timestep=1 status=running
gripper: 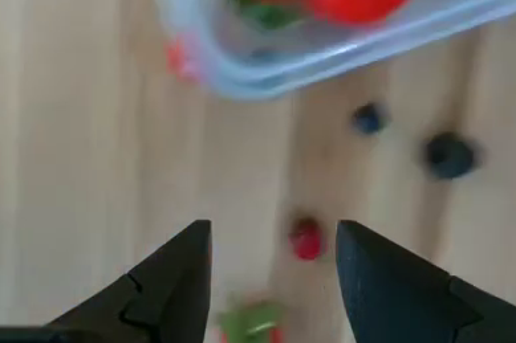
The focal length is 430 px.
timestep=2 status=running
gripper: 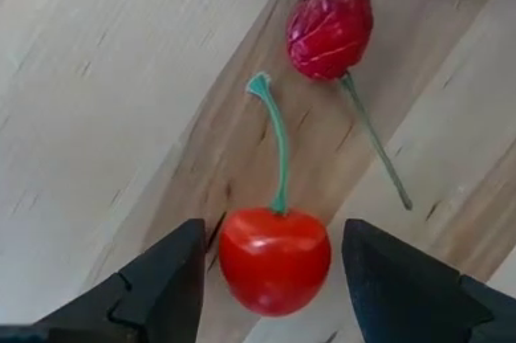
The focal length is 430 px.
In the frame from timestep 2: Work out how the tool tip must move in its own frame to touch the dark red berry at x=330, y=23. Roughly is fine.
1 centimeter to the right, then 5 centimeters up, then 1 centimeter back.
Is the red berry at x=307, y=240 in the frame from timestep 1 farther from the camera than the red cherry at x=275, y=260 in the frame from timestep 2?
Yes.
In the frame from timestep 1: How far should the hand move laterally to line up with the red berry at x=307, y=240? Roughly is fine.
2 centimeters to the right.
